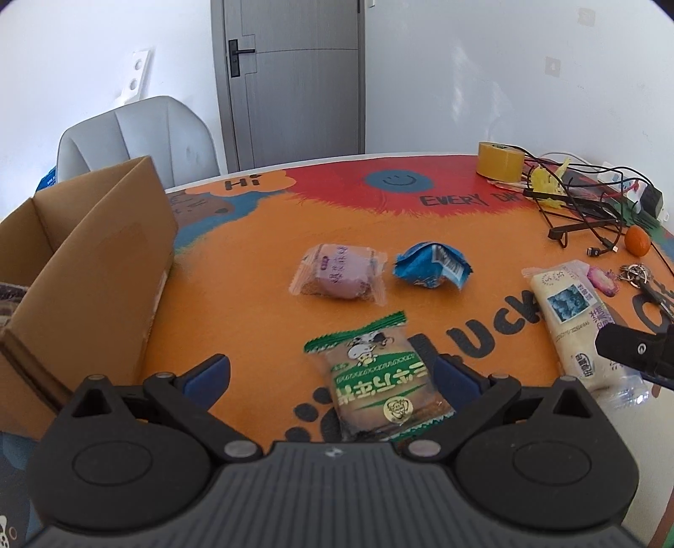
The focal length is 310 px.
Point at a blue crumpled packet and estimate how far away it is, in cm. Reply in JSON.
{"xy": [432, 264], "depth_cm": 20.9}
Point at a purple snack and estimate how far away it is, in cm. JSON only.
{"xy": [341, 274], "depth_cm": 20.7}
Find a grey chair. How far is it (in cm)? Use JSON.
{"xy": [139, 135], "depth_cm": 68.0}
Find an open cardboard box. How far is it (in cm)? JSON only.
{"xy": [84, 261], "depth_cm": 11.5}
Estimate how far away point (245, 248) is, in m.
0.276
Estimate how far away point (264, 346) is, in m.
0.188
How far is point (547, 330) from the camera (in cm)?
18.7
